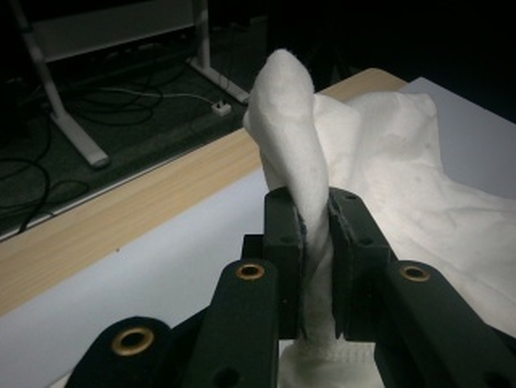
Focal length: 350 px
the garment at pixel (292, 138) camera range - 0.3 feet
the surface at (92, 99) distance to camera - 5.4 feet
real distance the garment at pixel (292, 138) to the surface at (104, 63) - 6.7 feet
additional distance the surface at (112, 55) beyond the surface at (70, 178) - 1.9 feet
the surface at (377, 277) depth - 0.2 feet
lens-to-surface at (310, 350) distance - 0.3 feet
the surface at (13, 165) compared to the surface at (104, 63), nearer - the surface at (13, 165)
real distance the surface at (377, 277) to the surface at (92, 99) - 6.0 feet
